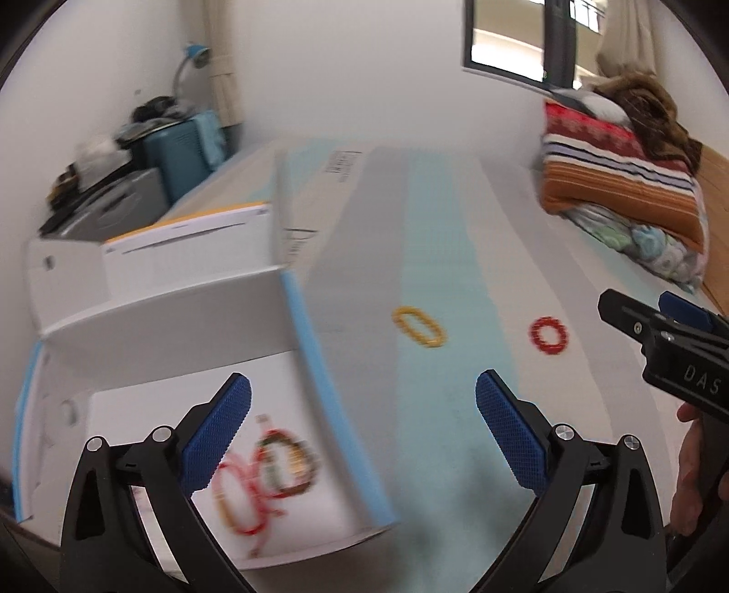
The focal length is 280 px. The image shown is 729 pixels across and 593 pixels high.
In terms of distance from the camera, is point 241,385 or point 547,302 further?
point 547,302

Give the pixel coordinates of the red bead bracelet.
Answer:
[549, 335]

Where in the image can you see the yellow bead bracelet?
(418, 326)

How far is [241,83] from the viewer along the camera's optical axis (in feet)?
2.873

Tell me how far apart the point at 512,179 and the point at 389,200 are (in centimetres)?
57.6

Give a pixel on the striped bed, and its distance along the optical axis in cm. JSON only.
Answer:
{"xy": [447, 236], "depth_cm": 56.4}

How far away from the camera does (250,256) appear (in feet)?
1.478

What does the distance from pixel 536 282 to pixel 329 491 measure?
487 mm

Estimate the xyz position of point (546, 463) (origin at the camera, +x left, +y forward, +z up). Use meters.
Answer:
(-0.051, 0.055, -0.045)

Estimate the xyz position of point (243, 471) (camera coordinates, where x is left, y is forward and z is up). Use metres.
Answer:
(0.113, 0.213, -0.163)

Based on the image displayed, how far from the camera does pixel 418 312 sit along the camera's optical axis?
38.5cm

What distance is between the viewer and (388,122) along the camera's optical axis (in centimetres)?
98.7

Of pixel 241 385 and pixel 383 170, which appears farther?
pixel 383 170

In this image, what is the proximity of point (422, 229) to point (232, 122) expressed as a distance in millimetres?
962

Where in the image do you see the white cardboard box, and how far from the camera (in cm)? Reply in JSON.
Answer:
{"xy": [182, 319], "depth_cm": 24.0}

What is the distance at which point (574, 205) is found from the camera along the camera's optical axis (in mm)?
684

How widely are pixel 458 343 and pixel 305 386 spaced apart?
0.199 metres

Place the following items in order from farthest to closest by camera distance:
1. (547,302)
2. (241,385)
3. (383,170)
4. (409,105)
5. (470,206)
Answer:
1. (409,105)
2. (383,170)
3. (470,206)
4. (547,302)
5. (241,385)

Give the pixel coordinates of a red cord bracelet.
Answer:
[242, 497]

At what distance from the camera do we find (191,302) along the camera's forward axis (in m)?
0.235

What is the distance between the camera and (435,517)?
0.629ft

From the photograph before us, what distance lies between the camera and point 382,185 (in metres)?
0.774
